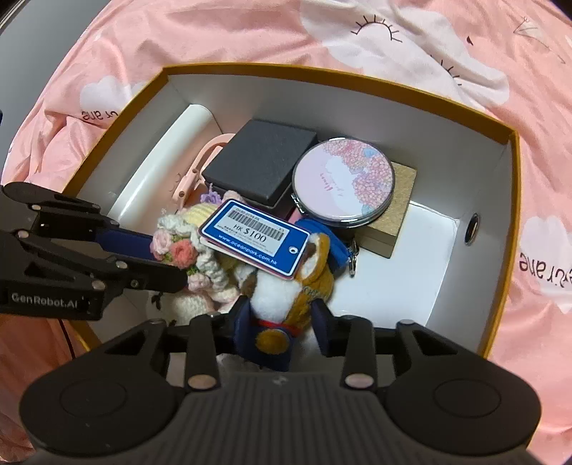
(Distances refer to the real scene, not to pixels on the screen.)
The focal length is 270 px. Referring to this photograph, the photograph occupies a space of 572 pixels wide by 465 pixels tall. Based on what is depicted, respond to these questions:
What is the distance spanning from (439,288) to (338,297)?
0.080 m

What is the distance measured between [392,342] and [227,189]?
0.158 metres

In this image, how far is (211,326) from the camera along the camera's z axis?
0.086m

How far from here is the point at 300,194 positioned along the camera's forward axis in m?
0.174

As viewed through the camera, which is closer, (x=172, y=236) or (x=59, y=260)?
(x=59, y=260)

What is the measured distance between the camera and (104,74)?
0.768 feet

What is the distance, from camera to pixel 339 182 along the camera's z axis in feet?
0.551

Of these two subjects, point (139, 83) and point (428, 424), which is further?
point (139, 83)

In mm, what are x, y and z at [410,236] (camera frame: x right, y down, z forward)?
(103, -4, 200)

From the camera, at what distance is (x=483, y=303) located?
0.090 metres

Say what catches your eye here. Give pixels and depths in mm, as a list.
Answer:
- wooden block [393, 211]: 165 mm
- round floral compact [343, 181]: 168 mm
- plush toy [282, 290]: 143 mm

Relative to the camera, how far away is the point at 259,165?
0.193 metres

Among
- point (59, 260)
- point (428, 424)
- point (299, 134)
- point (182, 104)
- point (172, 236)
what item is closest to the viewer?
point (428, 424)

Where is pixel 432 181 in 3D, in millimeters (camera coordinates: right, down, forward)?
(111, -44, 174)

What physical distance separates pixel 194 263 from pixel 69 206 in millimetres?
110

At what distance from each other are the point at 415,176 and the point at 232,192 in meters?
0.133

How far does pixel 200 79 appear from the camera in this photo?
191 mm

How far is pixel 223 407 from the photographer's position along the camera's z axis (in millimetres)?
47
